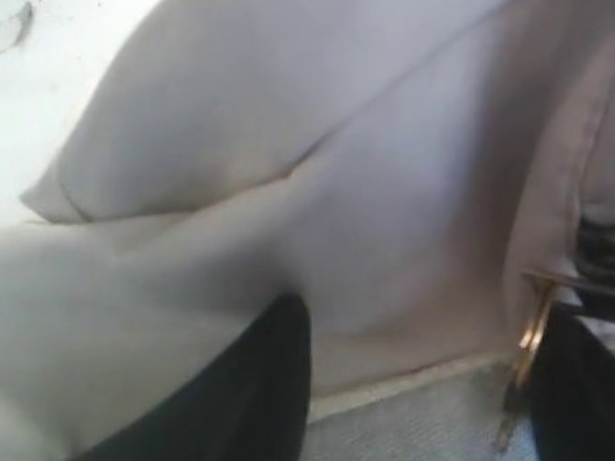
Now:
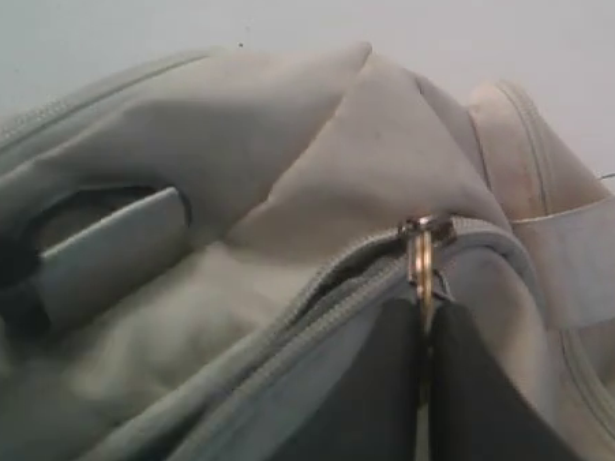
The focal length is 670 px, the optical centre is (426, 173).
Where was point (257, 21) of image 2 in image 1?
out of view
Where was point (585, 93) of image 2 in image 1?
out of view
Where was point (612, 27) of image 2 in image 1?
out of view
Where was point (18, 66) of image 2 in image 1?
out of view
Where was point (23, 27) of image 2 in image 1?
out of view
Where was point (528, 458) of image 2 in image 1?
on the gripper
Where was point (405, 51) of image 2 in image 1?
out of view
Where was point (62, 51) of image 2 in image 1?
out of view
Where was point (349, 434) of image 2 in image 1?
on the gripper
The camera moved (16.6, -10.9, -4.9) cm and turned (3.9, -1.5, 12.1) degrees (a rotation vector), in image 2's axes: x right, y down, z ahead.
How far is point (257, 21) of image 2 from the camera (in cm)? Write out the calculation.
Same point in image 1: out of view, so can't triangulate
Depth by eye ≈ 40.1 cm
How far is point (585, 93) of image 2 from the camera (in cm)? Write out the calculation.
Same point in image 1: out of view, so can't triangulate
Depth by eye ≈ 38.6 cm
